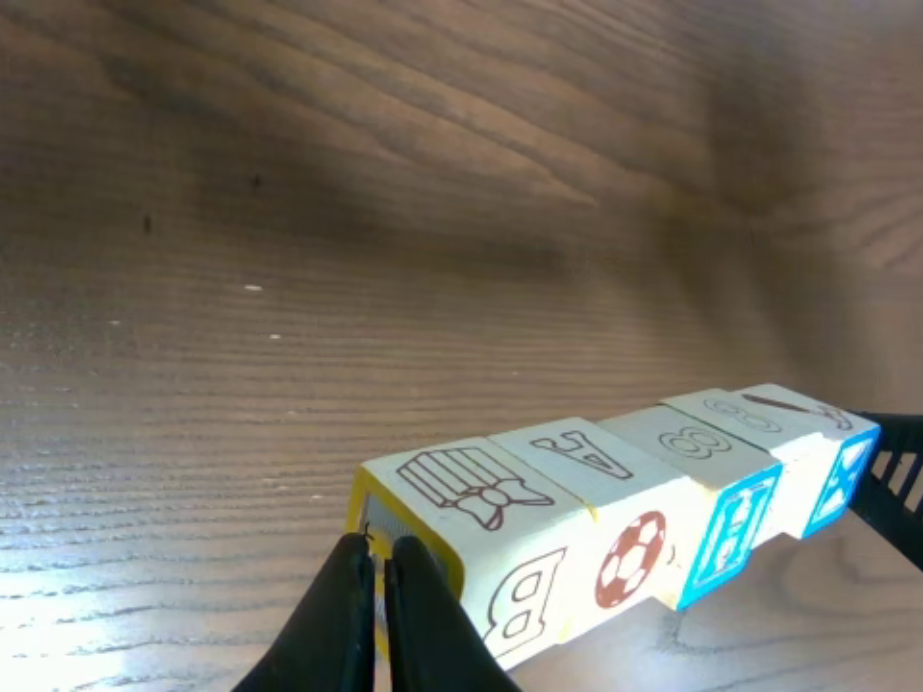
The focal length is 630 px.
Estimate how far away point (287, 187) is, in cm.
21.5
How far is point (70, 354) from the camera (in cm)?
18.2
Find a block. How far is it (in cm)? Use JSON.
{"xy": [452, 493], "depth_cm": 10.3}
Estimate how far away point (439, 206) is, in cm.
24.7
